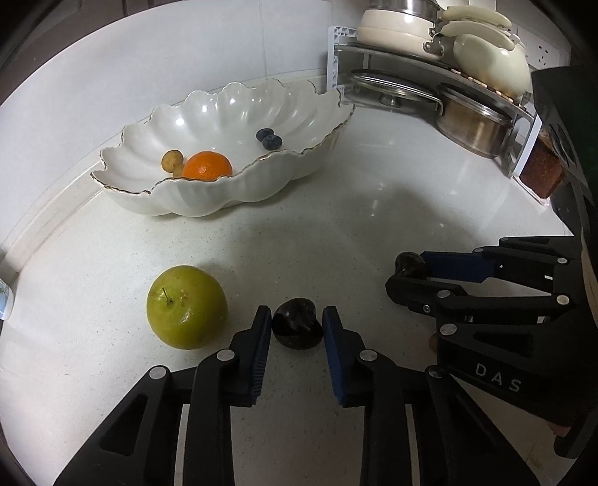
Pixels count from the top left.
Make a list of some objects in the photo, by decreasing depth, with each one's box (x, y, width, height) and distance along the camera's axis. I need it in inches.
metal pot lid: [349, 69, 93, 37]; 11.5 in
blueberry: [256, 128, 19, 14]; 9.9 in
white scalloped bowl: [91, 79, 263, 138]; 9.6 in
blueberry: [262, 135, 21, 16]; 9.4 in
orange fruit: [182, 151, 50, 30]; 6.6 in
green apple: [147, 265, 81, 85]; 4.1 in

